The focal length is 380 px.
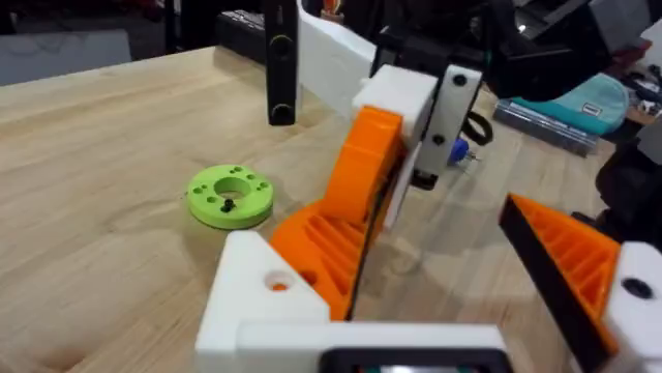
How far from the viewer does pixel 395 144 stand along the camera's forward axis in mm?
169

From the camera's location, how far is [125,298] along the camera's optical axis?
0.30m

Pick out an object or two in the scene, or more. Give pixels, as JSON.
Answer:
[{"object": "disc", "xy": [230, 197]}]

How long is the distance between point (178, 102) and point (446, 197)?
408mm

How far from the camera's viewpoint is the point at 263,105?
60.6 centimetres

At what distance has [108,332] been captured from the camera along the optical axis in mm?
275

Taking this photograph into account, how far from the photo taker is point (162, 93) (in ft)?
1.86

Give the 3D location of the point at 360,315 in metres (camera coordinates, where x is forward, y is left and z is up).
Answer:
(0.334, -0.029, -0.111)

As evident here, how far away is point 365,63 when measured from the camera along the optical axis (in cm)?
24.8

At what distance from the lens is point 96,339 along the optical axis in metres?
0.27

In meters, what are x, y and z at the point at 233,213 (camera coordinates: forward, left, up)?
(0.370, 0.093, -0.023)

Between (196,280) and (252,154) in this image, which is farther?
(252,154)

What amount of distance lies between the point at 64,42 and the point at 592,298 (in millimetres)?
1653

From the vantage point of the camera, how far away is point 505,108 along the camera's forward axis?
753 millimetres

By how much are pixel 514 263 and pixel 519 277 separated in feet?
0.06

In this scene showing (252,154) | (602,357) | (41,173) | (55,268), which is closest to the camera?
(602,357)

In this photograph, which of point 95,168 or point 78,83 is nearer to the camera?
point 95,168

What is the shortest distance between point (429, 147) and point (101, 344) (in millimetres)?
262
